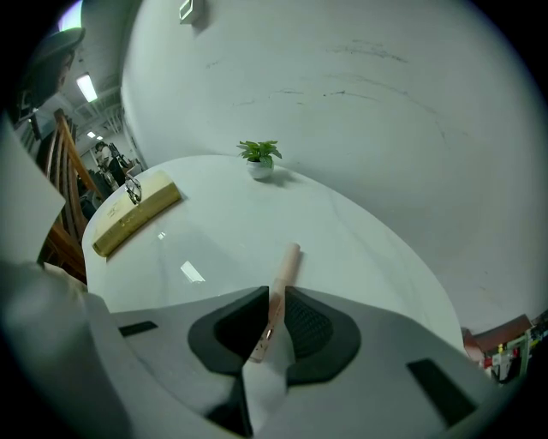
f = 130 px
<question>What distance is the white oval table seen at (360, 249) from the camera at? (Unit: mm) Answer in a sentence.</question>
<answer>The distance between the lens and the white oval table seen at (360, 249) is 154 millimetres.</answer>
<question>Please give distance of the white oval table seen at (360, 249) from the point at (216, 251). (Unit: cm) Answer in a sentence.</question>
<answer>As the crow flies, the white oval table seen at (360, 249) to the point at (216, 251) is 19.6 centimetres.</answer>
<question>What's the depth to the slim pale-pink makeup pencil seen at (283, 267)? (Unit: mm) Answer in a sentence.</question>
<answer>From the lens, the slim pale-pink makeup pencil seen at (283, 267) is about 144 millimetres away.</answer>
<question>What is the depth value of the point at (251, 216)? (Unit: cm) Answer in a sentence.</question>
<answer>From the lens, the point at (251, 216) is about 20.6 centimetres away.</answer>
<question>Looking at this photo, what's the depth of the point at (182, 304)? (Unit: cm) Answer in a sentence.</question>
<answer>From the viewpoint of this photo, the point at (182, 304) is 11.9 centimetres away.</answer>
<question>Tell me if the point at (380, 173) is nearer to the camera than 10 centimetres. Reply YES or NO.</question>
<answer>NO.</answer>
